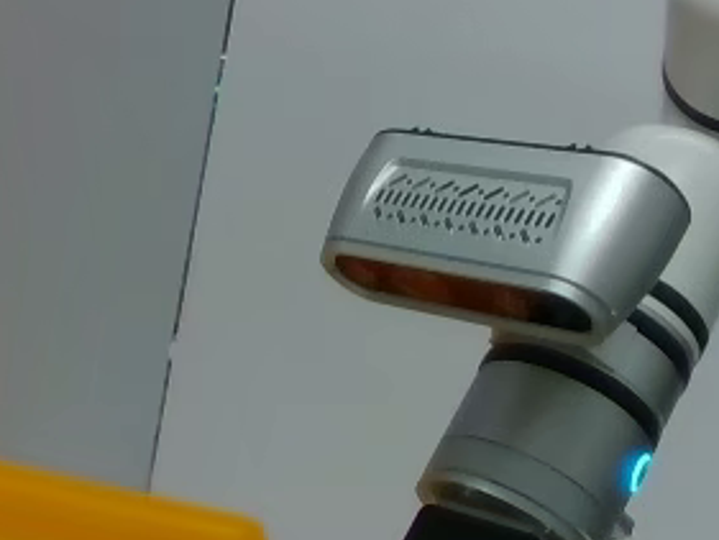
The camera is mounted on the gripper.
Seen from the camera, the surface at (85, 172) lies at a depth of 85.1 cm.
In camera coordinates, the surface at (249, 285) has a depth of 97.4 cm.
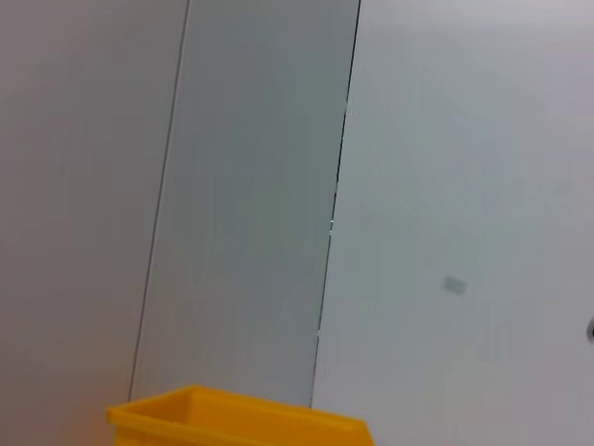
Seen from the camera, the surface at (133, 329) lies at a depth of 56.3 cm.
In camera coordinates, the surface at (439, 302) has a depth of 85.6 cm.
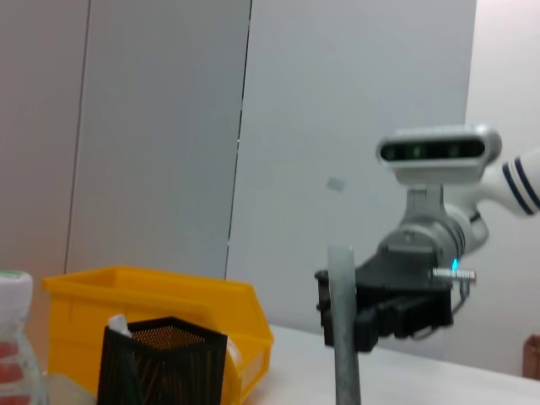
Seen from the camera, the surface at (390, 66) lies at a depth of 88.7 cm.
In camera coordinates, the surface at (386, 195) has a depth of 88.7 cm.
